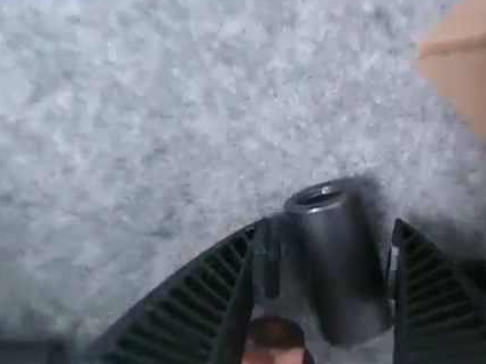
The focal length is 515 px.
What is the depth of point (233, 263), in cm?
10.8
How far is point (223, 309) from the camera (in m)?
0.097
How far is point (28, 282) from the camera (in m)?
0.120
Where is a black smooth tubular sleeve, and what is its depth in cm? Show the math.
Pixel: (338, 277)
Endpoints: (313, 186), (368, 339)
Apparent size = √((368 - 313)² + (339 - 186)²) = 163 px
Real size ≈ 3.7 cm
Distance = focal length × real size / apparent size = 515 × 3.7 / 163 = 11.7 cm
